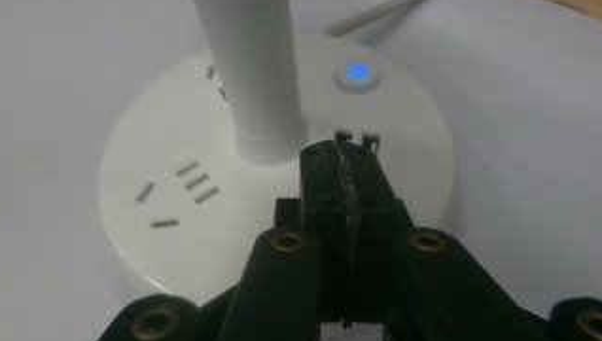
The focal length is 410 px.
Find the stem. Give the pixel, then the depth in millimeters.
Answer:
[237, 33], 92 millimeters

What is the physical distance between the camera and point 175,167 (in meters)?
0.130

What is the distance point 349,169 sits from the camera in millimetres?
91

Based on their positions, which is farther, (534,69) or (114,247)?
(534,69)

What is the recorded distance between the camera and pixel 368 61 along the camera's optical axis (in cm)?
15.0

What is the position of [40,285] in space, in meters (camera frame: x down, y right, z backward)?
(0.039, -0.090, -0.141)

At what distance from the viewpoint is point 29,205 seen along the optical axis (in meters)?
0.161

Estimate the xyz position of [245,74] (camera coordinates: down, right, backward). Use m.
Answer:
(-0.024, -0.014, -0.102)

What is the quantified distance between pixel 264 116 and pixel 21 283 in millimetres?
106

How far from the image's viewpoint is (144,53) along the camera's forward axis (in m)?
0.216

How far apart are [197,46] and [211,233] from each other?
135mm

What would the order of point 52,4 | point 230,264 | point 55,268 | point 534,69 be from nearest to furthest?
point 230,264 < point 55,268 < point 534,69 < point 52,4

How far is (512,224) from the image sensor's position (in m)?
0.145

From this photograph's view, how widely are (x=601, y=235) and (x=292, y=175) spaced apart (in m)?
0.107

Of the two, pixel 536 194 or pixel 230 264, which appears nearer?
pixel 230 264

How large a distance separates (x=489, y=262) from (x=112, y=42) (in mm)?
214

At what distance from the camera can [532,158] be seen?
0.525 ft

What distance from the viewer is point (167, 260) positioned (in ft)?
0.363
